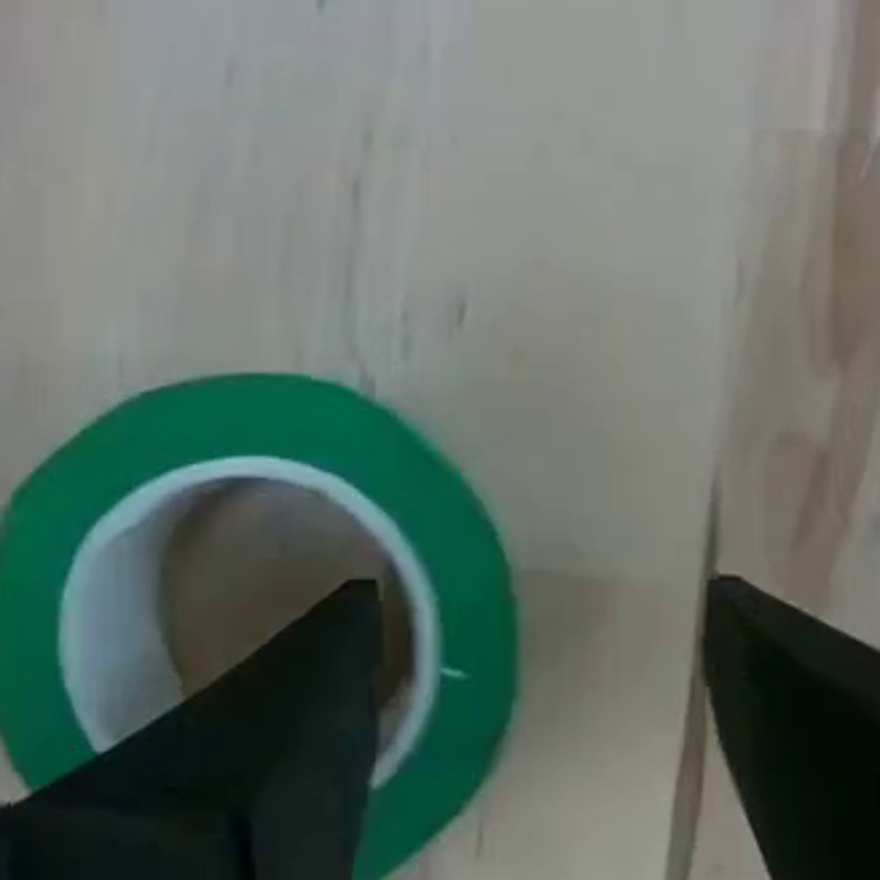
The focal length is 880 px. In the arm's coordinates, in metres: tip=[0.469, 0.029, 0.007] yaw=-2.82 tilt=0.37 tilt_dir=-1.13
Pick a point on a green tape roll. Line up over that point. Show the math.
Green tape roll: pixel (460, 631)
Going straight down, the gripper lands at: (559, 617)
Error right in the picture ~ -0.012 m
Error up in the picture ~ 0.003 m
Picture right, in the arm's axes = (cos(yaw), sin(yaw)) = (cos(-2.82), sin(-2.82)) = (-0.949, -0.316)
Picture up, in the arm's axes = (-sin(yaw), cos(yaw)) = (0.316, -0.949)
Move = error right * picture right + error up * picture up = -0.012 * (-0.949, -0.316) + 0.003 * (0.316, -0.949) = (0.012, 0.001) m
New position = tip + move = (0.469, 0.029) + (0.012, 0.001) = (0.481, 0.030) m
Length of the move = sqrt(0.012**2 + 0.001**2) = 0.012 m
Lined up already (within 0.02 m)? 0.012 < 0.02, so yes
